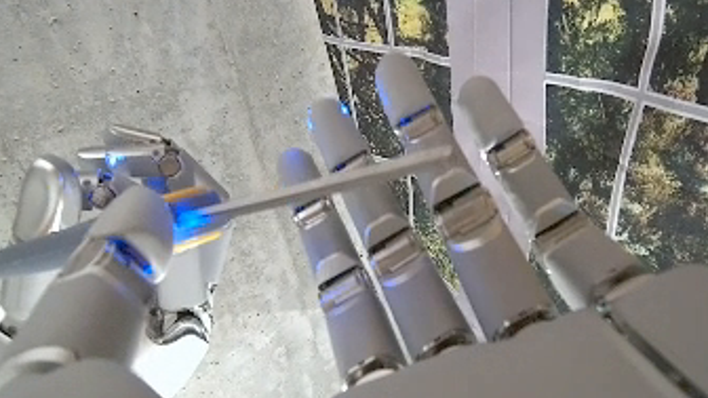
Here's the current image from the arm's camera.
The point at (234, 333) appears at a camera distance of 1006 mm.
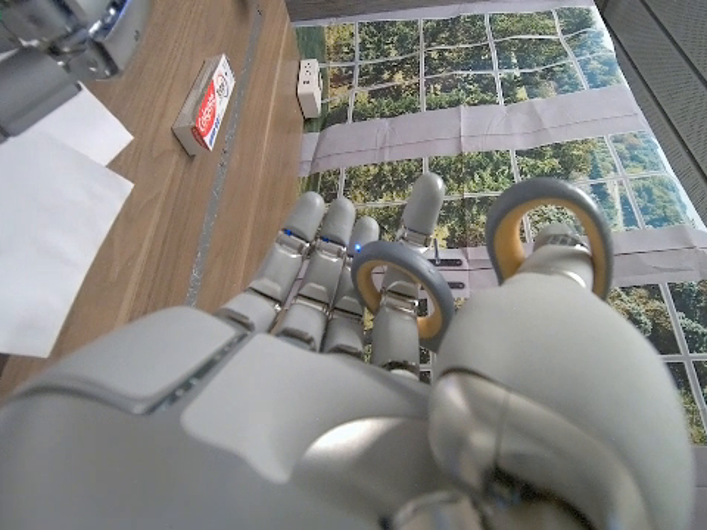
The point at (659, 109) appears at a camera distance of 1382 mm.
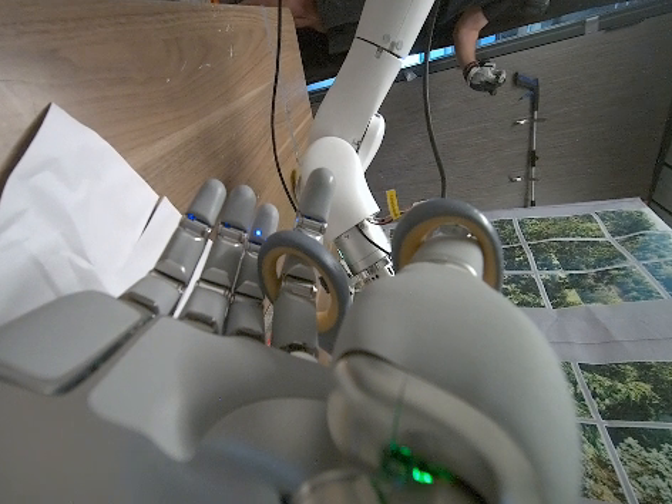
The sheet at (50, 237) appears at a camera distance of 183 mm.
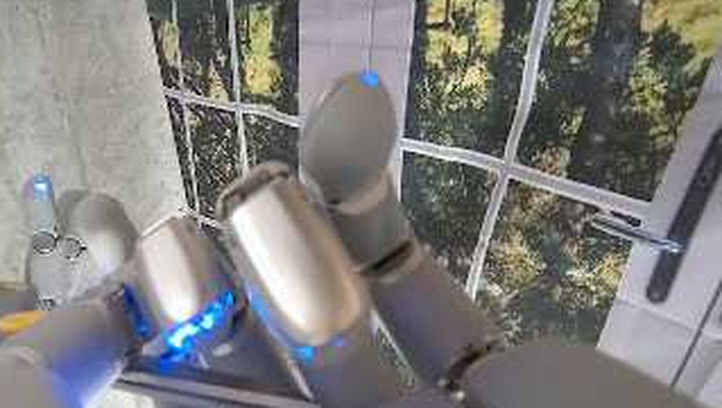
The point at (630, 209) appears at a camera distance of 468 mm.
